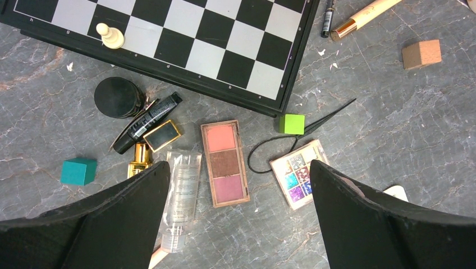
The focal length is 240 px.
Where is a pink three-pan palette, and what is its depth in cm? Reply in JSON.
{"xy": [224, 162], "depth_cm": 30.6}
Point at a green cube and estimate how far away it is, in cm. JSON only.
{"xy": [292, 124], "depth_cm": 29.7}
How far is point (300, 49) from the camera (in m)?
0.28
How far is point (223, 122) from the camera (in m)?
0.30
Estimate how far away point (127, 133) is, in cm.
28.0
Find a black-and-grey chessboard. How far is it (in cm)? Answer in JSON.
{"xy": [185, 39], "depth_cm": 26.5}
